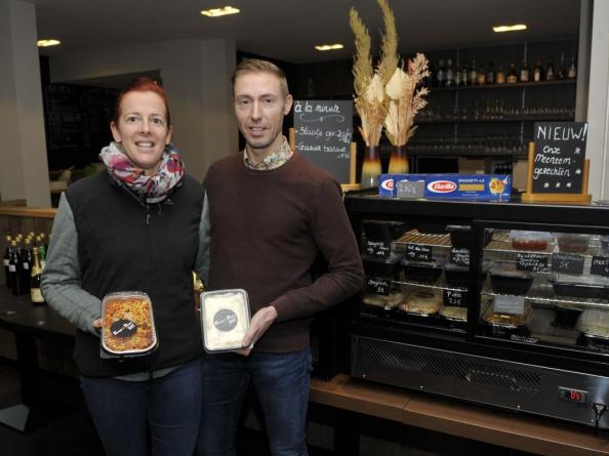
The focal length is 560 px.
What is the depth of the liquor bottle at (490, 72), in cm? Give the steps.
Edges: (491, 61), (490, 84)
Actual size ≈ 27.7 cm
Size in pixels = sqrt((491 - 490)^2 + (84 - 61)^2) = 23 px
Distance = focal length * actual size / size in pixels = 560 * 27.7 / 23 = 674.4 cm
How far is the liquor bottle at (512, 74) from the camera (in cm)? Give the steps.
Edges: (512, 63), (511, 83)
Actual size ≈ 24.6 cm
Size in pixels = sqrt((512 - 511)^2 + (83 - 63)^2) = 20 px
Distance = focal length * actual size / size in pixels = 560 * 24.6 / 20 = 688.8 cm
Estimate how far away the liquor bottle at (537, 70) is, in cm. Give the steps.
Edges: (538, 60), (537, 82)
Actual size ≈ 25.2 cm
Size in pixels = sqrt((538 - 537)^2 + (82 - 60)^2) = 22 px
Distance = focal length * actual size / size in pixels = 560 * 25.2 / 22 = 641.5 cm
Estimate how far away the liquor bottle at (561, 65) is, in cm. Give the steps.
Edges: (561, 50), (561, 79)
Actual size ≈ 33.5 cm
Size in pixels = 79 - 50 = 29 px
Distance = focal length * actual size / size in pixels = 560 * 33.5 / 29 = 646.9 cm
